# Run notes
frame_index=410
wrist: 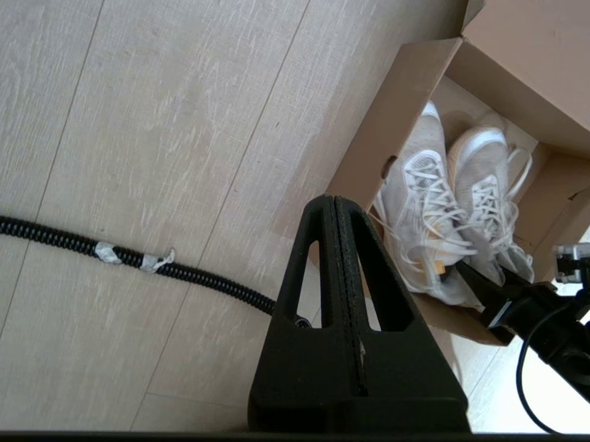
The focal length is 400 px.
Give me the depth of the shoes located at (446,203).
521 millimetres
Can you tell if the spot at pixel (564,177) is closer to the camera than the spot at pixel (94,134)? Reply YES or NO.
NO
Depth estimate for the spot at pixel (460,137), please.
528 millimetres
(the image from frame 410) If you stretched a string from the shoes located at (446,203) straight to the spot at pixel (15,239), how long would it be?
555 millimetres
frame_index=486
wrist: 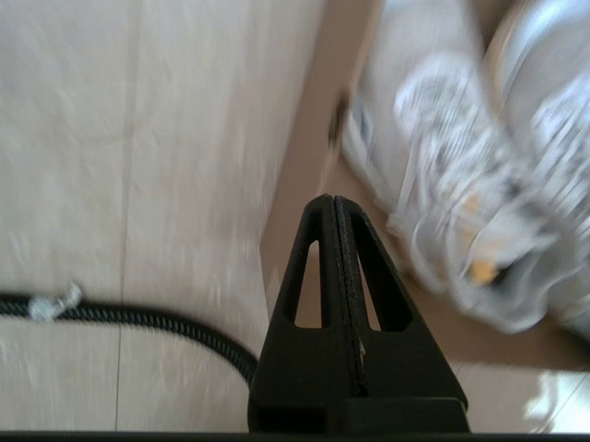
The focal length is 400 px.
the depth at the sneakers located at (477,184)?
278 millimetres
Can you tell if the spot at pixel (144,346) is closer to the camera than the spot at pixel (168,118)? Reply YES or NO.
NO
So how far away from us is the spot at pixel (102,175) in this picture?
345 millimetres
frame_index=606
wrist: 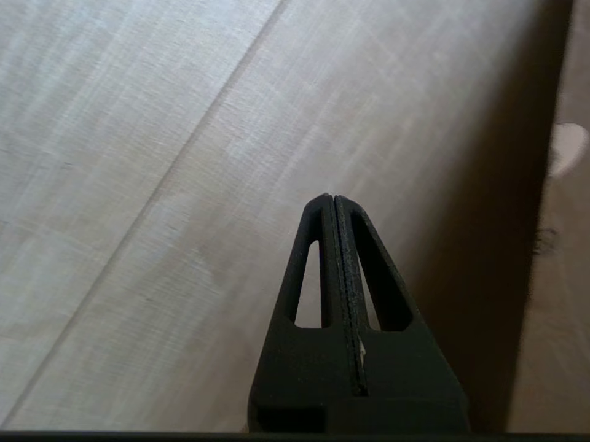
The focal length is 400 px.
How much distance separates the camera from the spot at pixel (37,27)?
153 millimetres
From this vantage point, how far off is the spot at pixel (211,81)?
185 millimetres
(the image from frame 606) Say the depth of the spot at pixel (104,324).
181 millimetres
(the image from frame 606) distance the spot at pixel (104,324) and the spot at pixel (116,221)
48 millimetres
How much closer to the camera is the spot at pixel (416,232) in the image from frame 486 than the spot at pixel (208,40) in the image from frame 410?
178 millimetres
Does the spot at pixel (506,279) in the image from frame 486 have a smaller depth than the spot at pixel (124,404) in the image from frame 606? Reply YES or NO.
NO
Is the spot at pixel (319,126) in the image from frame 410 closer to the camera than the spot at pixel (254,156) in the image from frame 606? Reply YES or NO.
NO
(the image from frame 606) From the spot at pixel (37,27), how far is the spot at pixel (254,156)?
100 millimetres
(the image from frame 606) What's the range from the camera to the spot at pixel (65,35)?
157 millimetres
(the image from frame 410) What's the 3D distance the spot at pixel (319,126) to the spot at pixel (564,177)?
369 millimetres
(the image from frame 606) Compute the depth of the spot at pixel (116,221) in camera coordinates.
178 millimetres
